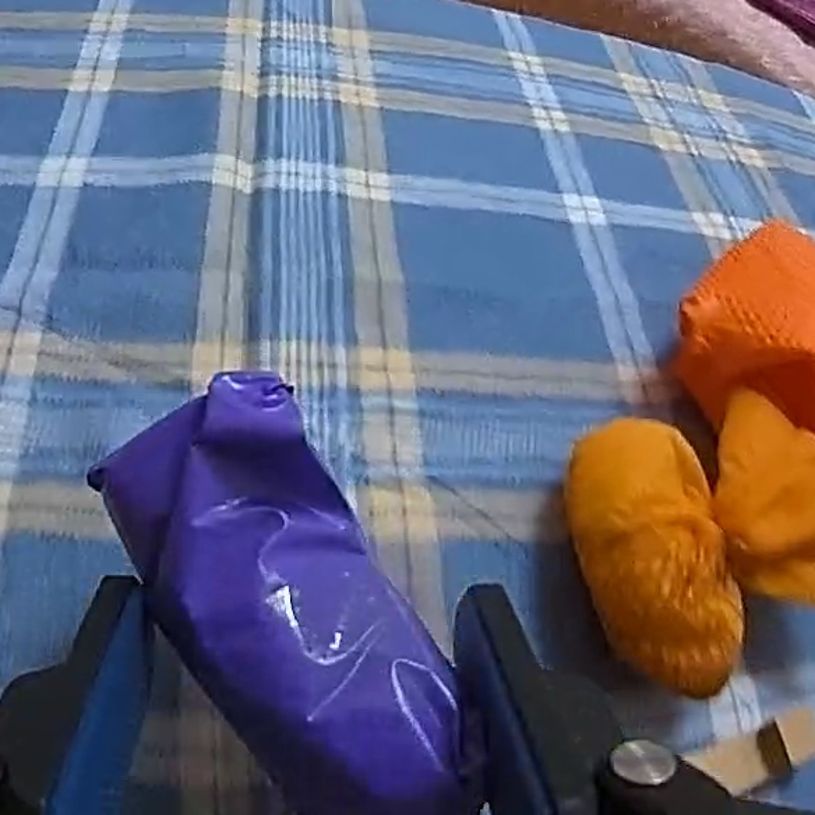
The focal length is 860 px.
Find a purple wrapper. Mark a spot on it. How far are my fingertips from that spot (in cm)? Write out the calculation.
Where the fingertips would meet: at (312, 605), depth: about 13.1 cm
Purple wrapper: at (257, 570), depth: about 10.8 cm
Ahead = object depth - fingertip depth = 10.8 - 13.1 = -2.3 cm
Right of the fingertips: about -0.7 cm
Down from the fingertips: about -1.1 cm
Straight-line distance = sqrt(ahead^2 + right^2 + down^2) = sqrt((-2.3)^2 + (-0.7)^2 + (-1.1)^2) = 2.6 cm
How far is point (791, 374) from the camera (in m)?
0.170
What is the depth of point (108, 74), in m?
0.255
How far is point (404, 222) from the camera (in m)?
0.229
